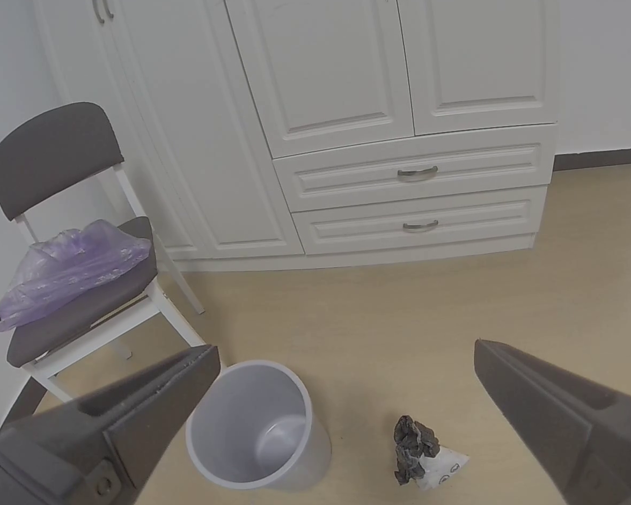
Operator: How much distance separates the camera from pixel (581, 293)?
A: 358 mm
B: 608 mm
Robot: B: 608 mm
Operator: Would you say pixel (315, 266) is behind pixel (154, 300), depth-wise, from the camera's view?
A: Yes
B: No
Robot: A: Yes
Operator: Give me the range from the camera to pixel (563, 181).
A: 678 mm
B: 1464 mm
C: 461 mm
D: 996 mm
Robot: D: 996 mm
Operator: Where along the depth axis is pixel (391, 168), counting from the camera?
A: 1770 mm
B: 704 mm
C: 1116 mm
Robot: B: 704 mm
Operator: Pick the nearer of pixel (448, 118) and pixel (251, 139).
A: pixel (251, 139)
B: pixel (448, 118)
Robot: B: pixel (448, 118)
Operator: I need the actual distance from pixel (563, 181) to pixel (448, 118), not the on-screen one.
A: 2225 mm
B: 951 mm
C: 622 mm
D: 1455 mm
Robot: B: 951 mm
